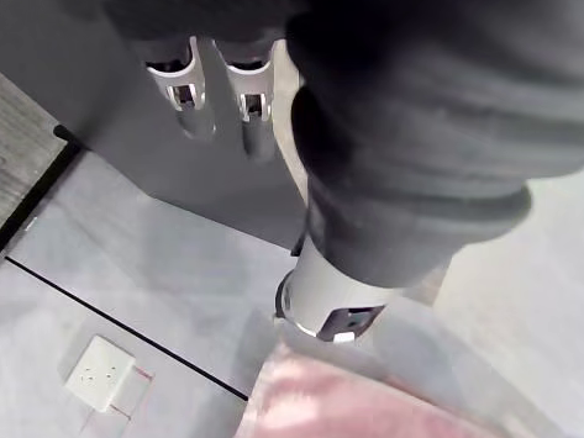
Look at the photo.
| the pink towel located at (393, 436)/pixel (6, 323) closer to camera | the pink towel located at (393, 436) |
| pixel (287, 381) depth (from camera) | 45.5cm |
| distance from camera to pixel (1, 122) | 69.4cm |
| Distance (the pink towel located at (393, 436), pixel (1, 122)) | 80.7cm |
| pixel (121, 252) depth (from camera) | 69.0cm |
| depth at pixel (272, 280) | 59.3cm |
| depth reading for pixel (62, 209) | 76.0cm |
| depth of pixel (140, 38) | 10.3cm |
